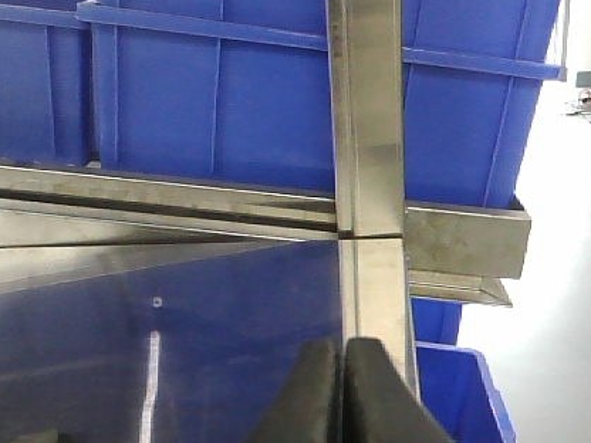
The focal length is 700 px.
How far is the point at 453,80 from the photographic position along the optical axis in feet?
2.248

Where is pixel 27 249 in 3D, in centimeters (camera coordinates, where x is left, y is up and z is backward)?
(24.9, -2.6, -67.6)

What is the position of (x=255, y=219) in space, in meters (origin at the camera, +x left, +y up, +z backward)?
(0.040, 0.002, -0.705)

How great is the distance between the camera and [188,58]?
69.9 cm

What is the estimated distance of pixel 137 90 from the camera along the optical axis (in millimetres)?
719

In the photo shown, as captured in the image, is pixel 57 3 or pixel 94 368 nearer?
pixel 94 368

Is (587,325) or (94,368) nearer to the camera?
(94,368)

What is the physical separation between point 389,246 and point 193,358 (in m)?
0.229

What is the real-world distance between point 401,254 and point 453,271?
13.9 cm

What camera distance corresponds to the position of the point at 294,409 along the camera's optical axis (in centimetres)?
9.6

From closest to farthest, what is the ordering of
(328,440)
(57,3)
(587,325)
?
1. (328,440)
2. (57,3)
3. (587,325)

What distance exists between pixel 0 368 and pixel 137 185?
26.8 cm

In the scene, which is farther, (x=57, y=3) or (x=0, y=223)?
(x=57, y=3)

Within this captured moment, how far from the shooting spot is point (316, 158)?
2.383 feet

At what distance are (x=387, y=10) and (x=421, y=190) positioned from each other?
0.728 ft

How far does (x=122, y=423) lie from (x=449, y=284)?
0.427m

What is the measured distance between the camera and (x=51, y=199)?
716mm

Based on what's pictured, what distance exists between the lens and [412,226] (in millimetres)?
701

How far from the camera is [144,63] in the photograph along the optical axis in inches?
27.82

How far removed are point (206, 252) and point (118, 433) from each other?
256 millimetres

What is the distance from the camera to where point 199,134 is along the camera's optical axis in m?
0.730

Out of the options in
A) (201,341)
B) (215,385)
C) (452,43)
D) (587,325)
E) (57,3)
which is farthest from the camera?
(587,325)

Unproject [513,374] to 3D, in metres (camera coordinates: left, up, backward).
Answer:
(-0.619, -0.435, -1.964)
